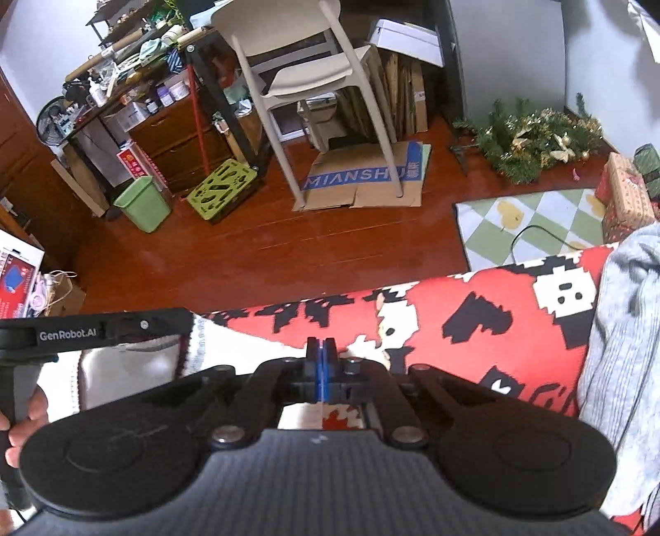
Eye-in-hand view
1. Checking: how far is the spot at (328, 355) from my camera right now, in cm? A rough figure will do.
11
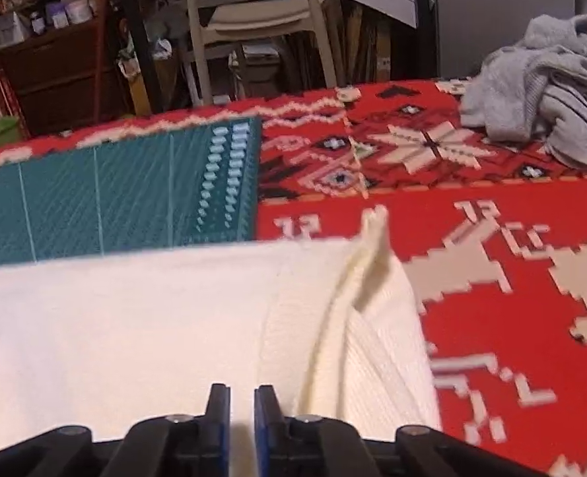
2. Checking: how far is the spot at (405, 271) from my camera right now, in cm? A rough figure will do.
25
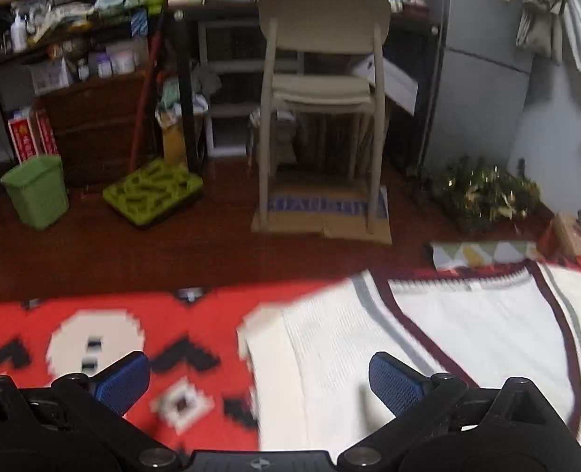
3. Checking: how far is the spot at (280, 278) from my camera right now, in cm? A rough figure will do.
98
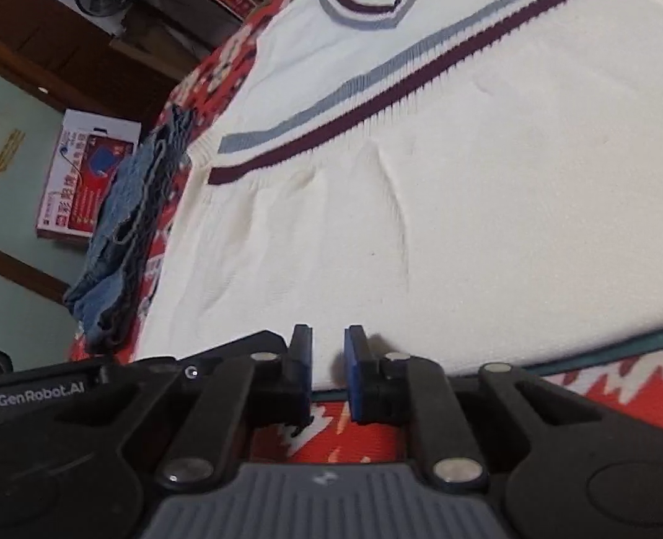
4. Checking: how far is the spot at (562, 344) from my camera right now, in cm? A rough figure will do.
12
